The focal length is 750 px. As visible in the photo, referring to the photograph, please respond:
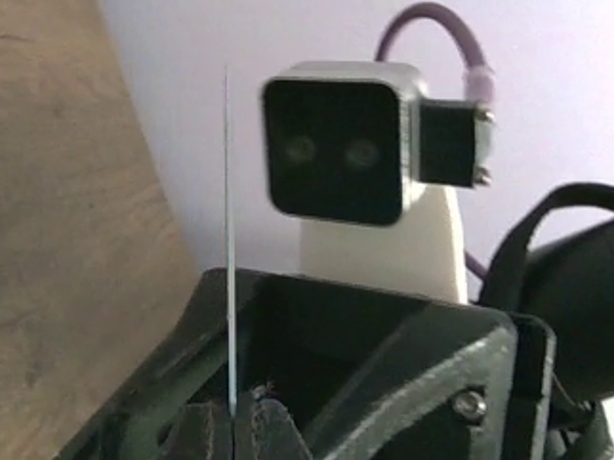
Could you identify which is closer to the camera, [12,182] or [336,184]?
[336,184]

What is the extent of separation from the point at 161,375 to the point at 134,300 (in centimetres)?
41.5

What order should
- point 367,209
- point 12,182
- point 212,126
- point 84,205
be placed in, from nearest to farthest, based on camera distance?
1. point 367,209
2. point 12,182
3. point 84,205
4. point 212,126

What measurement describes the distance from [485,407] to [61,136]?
1.373 feet

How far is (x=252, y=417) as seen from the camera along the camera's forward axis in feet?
0.286

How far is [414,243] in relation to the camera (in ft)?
0.747

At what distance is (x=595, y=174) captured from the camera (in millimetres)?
696

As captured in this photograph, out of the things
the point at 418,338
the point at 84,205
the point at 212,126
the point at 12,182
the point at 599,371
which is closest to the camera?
the point at 418,338

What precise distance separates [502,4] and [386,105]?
531 millimetres

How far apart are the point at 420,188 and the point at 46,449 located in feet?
0.950

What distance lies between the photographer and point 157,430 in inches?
6.02

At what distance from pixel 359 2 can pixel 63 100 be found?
29.8 cm

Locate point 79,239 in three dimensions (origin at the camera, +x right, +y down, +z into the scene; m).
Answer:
(-0.158, 0.007, 0.505)

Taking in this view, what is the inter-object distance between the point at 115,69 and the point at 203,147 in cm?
11.9

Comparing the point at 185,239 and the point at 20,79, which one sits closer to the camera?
the point at 20,79

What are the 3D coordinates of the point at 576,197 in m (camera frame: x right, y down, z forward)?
(0.103, -0.013, 0.299)

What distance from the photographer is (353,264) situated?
0.771 ft

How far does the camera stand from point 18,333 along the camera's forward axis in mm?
405

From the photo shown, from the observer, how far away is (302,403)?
0.692 feet

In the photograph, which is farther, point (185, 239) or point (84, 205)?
point (185, 239)

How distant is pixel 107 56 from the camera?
657 millimetres

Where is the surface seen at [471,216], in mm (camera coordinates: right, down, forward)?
(152, -14, 719)

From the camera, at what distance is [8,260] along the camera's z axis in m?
0.416
